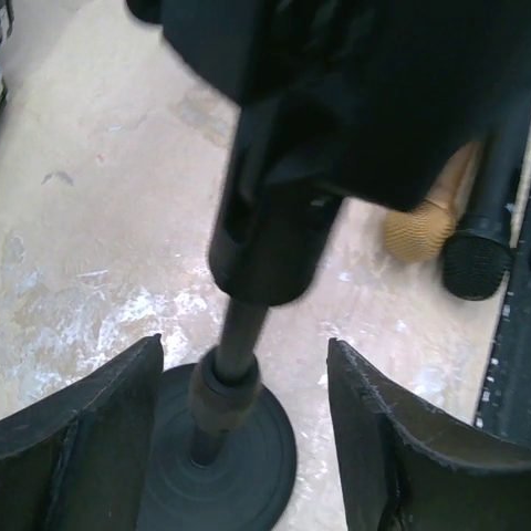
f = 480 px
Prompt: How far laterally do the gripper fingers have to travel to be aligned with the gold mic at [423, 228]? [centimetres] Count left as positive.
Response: -11.5

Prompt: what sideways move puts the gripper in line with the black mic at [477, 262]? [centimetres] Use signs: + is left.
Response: -15.5

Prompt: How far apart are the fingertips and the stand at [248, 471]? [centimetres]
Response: 15.8

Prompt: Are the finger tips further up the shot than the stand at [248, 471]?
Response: yes

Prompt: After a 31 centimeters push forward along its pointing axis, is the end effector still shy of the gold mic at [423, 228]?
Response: no

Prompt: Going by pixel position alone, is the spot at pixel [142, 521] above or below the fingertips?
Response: below

